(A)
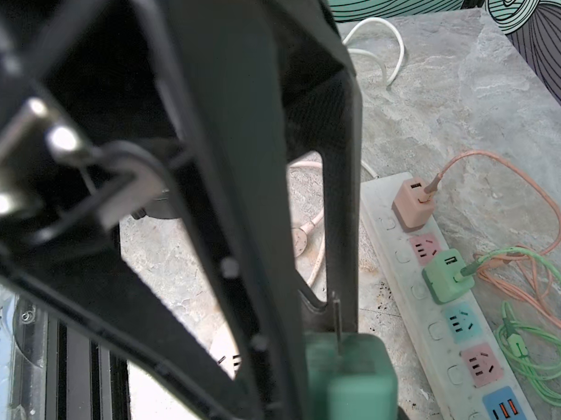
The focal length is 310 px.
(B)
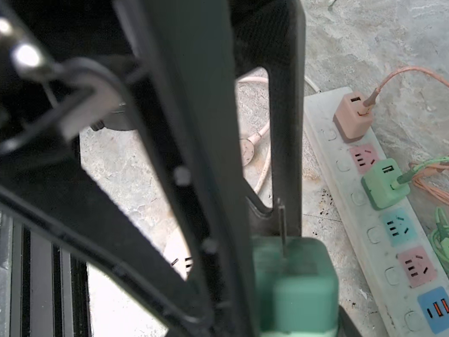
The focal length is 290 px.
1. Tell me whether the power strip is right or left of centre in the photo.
Right.
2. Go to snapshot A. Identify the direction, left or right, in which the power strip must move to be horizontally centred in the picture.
Left.
